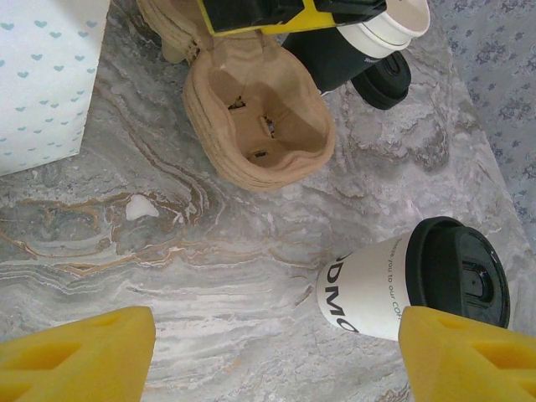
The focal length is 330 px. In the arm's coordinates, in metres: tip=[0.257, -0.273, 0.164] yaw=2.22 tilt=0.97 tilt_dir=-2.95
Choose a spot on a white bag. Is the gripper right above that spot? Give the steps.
White bag: at (42, 75)
Where the gripper would land: (153, 329)
Gap right in the picture ≈ -0.077 m
Gap up in the picture ≈ 0.091 m
Picture right, in the arm's axes = (cos(yaw), sin(yaw)) = (cos(2.22), sin(2.22)) = (-0.605, 0.797)
Picture up, in the arm's axes = (-sin(yaw), cos(yaw)) = (-0.797, -0.605)
Move = gap right · picture right + gap up · picture up = -0.077 · (-0.605, 0.797) + 0.091 · (-0.797, -0.605) = (-0.026, -0.116) m
New position = tip + move = (0.257, -0.273) + (-0.026, -0.116) = (0.231, -0.389) m
Distance to move = √((-0.026)² + (-0.116)²) = 0.119 m
Lined up (within 0.02 m)? 0.119 ≥ 0.02, so no
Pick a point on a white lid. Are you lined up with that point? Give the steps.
White lid: at (360, 43)
Where the gripper would land: (153, 329)
Gap right in the picture ≈ 0.102 m
Gap up in the picture ≈ 0.204 m
Picture right, in the arm's axes = (cos(yaw), sin(yaw)) = (cos(2.22), sin(2.22)) = (-0.605, 0.797)
Picture up, in the arm's axes = (-sin(yaw), cos(yaw)) = (-0.797, -0.605)
Move = gap right · picture right + gap up · picture up = 0.102 · (-0.605, 0.797) + 0.204 · (-0.797, -0.605) = (-0.224, -0.042) m
New position = tip + move = (0.257, -0.273) + (-0.224, -0.042) = (0.033, -0.315) m
Distance to move = √((-0.224)² + (-0.042)²) = 0.228 m
Lined up (within 0.02 m)? 0.228 ≥ 0.02, so no
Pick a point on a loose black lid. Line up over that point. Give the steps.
Loose black lid: at (381, 79)
Where the gripper would land: (153, 329)
Gap right in the picture ≈ 0.215 m
Gap up in the picture ≈ 0.273 m
Picture right, in the arm's axes = (cos(yaw), sin(yaw)) = (cos(2.22), sin(2.22)) = (-0.605, 0.797)
Picture up, in the arm's axes = (-sin(yaw), cos(yaw)) = (-0.797, -0.605)
Move = gap right · picture right + gap up · picture up = 0.215 · (-0.605, 0.797) + 0.273 · (-0.797, -0.605) = (-0.348, 0.006) m
New position = tip + move = (0.257, -0.273) + (-0.348, 0.006) = (-0.091, -0.267) m
Distance to move = √((-0.348)² + 0.006²) = 0.348 m
Lined up before moving (within 0.02 m)? 0.348 ≥ 0.02, so no
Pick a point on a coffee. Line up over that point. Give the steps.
Coffee: at (377, 286)
Where the gripper would land: (153, 329)
Gap right in the picture ≈ 0.125 m
Gap up in the picture ≈ 0.027 m
Picture right, in the arm's axes = (cos(yaw), sin(yaw)) = (cos(2.22), sin(2.22)) = (-0.605, 0.797)
Picture up, in the arm's axes = (-sin(yaw), cos(yaw)) = (-0.797, -0.605)
Move = gap right · picture right + gap up · picture up = 0.125 · (-0.605, 0.797) + 0.027 · (-0.797, -0.605) = (-0.097, 0.083) m
New position = tip + move = (0.257, -0.273) + (-0.097, 0.083) = (0.160, -0.190) m
Distance to move = √((-0.097)² + 0.083²) = 0.128 m
Lined up before moving (within 0.02 m)? 0.128 ≥ 0.02, so no
